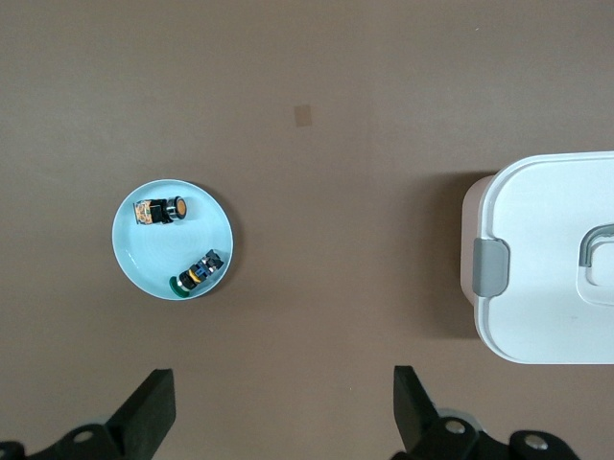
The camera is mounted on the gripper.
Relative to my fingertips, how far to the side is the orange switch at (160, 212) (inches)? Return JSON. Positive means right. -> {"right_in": -8.1}
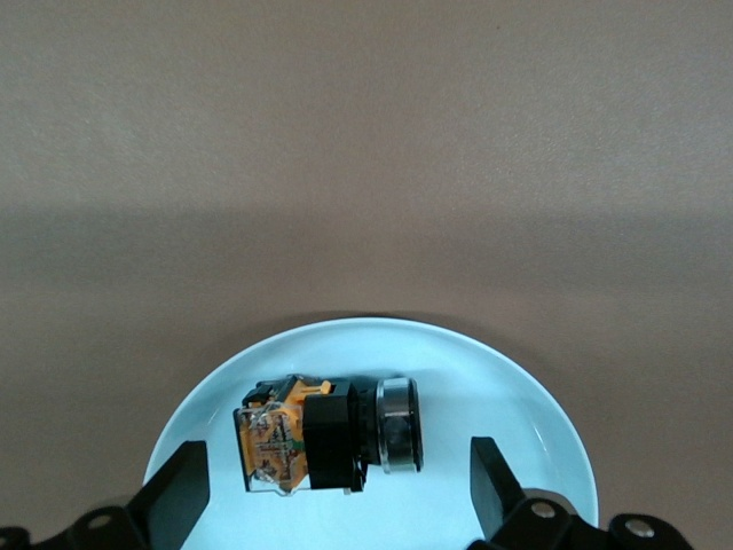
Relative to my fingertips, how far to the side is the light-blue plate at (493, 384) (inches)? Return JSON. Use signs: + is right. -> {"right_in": 2.4}
